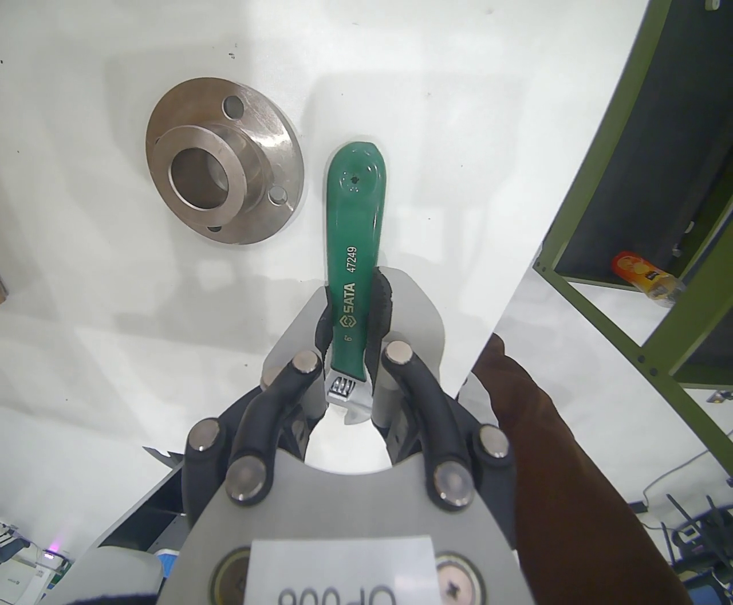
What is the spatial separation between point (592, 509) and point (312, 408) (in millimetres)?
560

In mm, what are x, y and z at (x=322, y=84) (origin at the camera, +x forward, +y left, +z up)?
(85, 10, 67)

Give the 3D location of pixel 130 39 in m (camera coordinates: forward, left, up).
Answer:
(0.080, 0.071, 0.083)

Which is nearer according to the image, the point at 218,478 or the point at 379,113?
the point at 218,478

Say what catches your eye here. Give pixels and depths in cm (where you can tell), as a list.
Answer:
- round metal flange (222, 168)
- green-handled wrench (355, 201): 9.6 cm
- orange can (640, 273): 55.3 cm

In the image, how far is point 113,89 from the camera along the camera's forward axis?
88 mm

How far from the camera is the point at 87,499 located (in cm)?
178.6

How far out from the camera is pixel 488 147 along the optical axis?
0.300 feet

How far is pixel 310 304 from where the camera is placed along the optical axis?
0.112 meters

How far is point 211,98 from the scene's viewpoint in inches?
3.26

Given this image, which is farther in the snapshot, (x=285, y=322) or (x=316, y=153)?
(x=285, y=322)

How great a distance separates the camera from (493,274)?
118 mm

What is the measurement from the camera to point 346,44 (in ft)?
0.259

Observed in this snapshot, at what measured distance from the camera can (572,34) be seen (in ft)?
0.236

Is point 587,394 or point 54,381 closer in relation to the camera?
point 54,381

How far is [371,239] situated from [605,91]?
9.2 cm

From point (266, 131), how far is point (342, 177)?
2.9cm

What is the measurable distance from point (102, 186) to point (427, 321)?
0.457 feet
